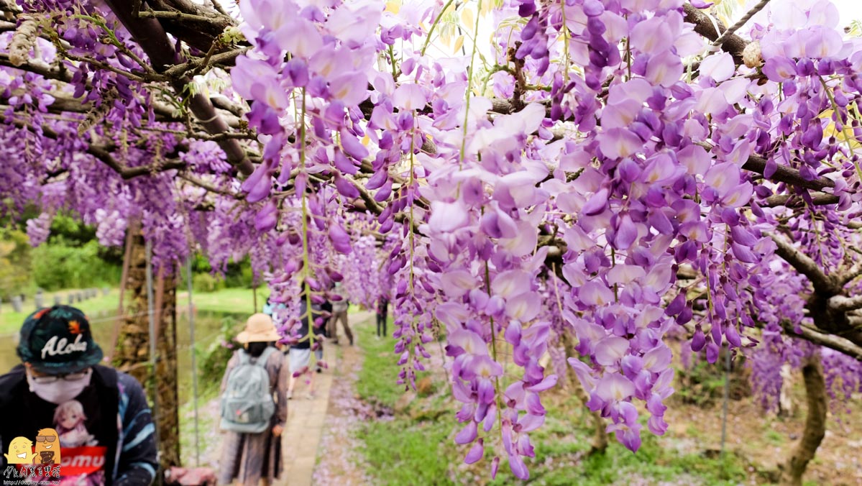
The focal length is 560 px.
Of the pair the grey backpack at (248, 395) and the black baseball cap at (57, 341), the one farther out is the grey backpack.
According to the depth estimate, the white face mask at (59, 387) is 5 feet from the camera.
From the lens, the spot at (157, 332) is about 8 feet away.
